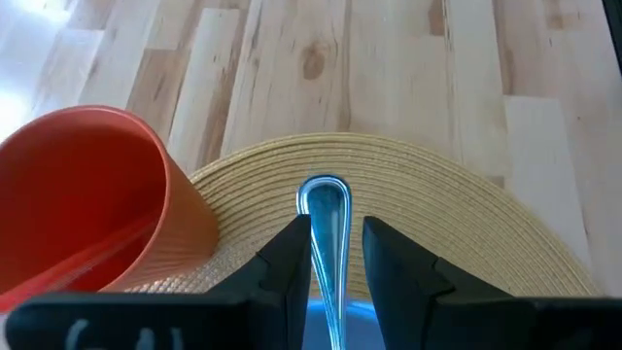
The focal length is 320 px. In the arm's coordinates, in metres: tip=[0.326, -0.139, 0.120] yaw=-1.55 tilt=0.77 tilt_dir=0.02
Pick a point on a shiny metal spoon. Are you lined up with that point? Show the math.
Shiny metal spoon: pixel (325, 195)
Spot straight below the gripper: (339, 239)
Gap right in the image ≈ -0.005 m
Gap up in the image ≈ 0.016 m
Image right, in the arm's axes = (cos(yaw), sin(yaw)) = (cos(-1.55), sin(-1.55)) = (0.021, -1.000)
Image up, in the arm's axes = (-sin(yaw), cos(yaw)) = (1.000, 0.021)
Move = gap right × image right + gap up × image up = -0.005 × (0.021, -1.000) + 0.016 × (1.000, 0.021) = (0.016, 0.005) m
New position = tip + move = (0.326, -0.139) + (0.016, 0.005) = (0.342, -0.134) m
Length of the move = √(0.016² + 0.005²) = 0.017 m
Lined up (within 0.02 m)? 0.017 < 0.02, so yes
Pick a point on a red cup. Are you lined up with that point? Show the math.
Red cup: pixel (100, 197)
Spot straight below the gripper: (339, 239)
Gap right in the image ≈ -0.129 m
Gap up in the image ≈ 0.034 m
Image right, in the arm's axes = (cos(yaw), sin(yaw)) = (cos(-1.55), sin(-1.55)) = (0.021, -1.000)
Image up, in the arm's axes = (-sin(yaw), cos(yaw)) = (1.000, 0.021)
Move = gap right × image right + gap up × image up = -0.129 × (0.021, -1.000) + 0.034 × (1.000, 0.021) = (0.031, 0.130) m
New position = tip + move = (0.326, -0.139) + (0.031, 0.130) = (0.357, -0.009) m
Length of the move = √(0.031² + 0.130²) = 0.134 m
Lined up (within 0.02 m)? 0.134 ≥ 0.02, so no
